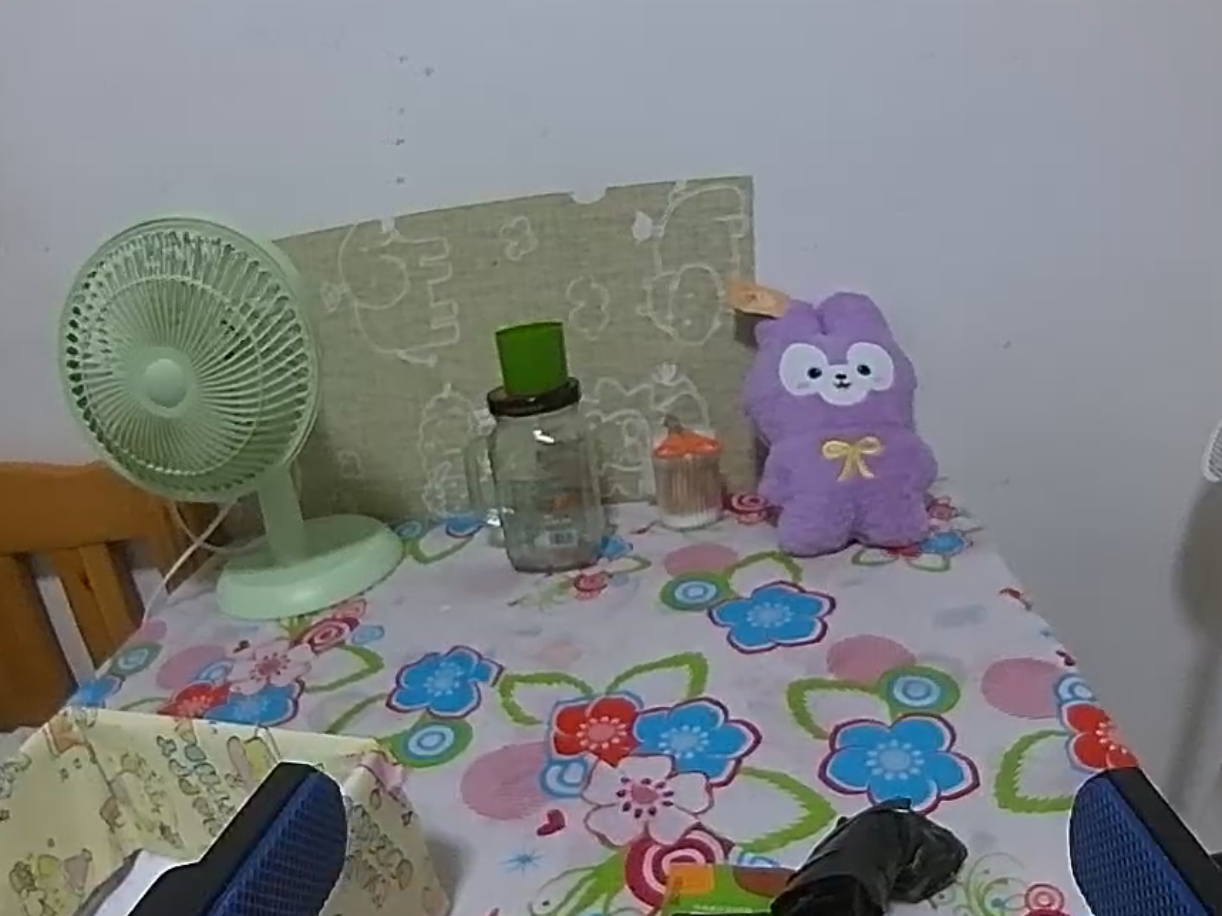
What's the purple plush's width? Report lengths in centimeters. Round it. 12 centimeters.
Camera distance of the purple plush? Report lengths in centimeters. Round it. 68 centimeters.
